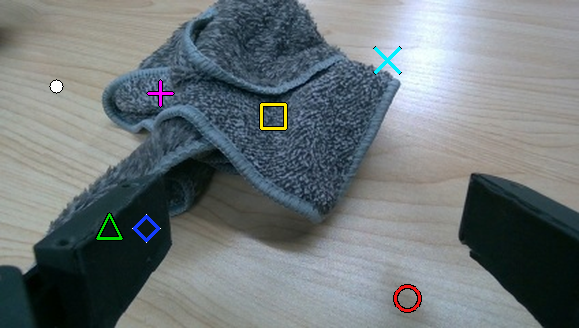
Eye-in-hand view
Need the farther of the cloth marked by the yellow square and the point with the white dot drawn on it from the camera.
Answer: the point with the white dot drawn on it
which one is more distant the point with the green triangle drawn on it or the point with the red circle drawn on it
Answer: the point with the red circle drawn on it
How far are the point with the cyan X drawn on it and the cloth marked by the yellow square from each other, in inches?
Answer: 4.4in
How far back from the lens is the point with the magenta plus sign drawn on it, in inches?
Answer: 6.2in
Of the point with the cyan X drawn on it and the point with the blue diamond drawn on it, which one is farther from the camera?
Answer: the point with the cyan X drawn on it
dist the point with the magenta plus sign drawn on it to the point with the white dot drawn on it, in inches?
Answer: 4.1in
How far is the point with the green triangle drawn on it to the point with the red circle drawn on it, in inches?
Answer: 4.2in
